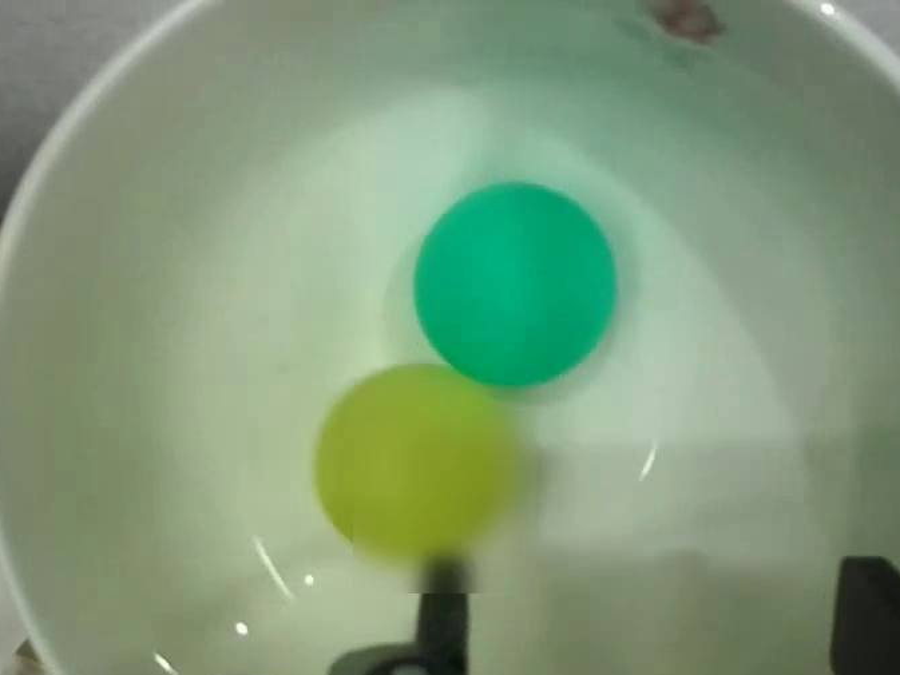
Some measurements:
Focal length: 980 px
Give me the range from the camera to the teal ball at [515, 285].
8.2 inches.
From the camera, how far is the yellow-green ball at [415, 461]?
8.8 inches.
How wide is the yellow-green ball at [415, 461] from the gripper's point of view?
1.8 inches.
